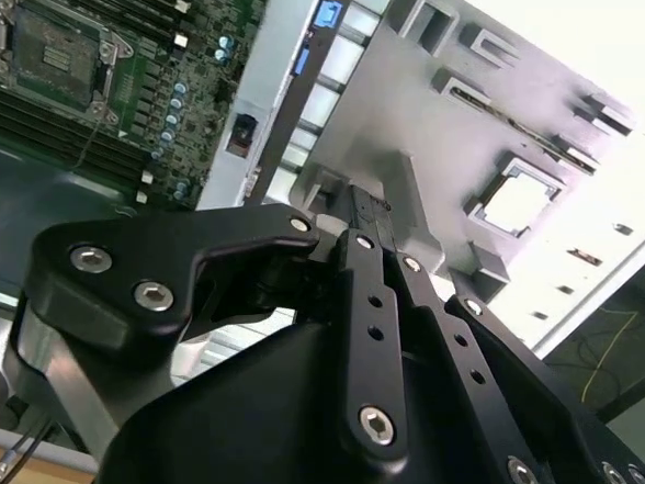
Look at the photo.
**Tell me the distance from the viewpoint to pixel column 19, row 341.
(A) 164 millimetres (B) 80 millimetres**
(B)

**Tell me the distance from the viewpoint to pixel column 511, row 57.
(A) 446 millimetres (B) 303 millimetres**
(B)

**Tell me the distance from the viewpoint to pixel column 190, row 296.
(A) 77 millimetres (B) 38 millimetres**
(A)

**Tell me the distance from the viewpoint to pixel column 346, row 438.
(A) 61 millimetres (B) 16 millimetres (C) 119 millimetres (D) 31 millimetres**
(A)

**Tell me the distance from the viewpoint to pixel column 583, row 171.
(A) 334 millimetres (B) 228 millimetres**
(A)

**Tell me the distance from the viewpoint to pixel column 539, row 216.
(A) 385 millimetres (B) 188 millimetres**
(A)

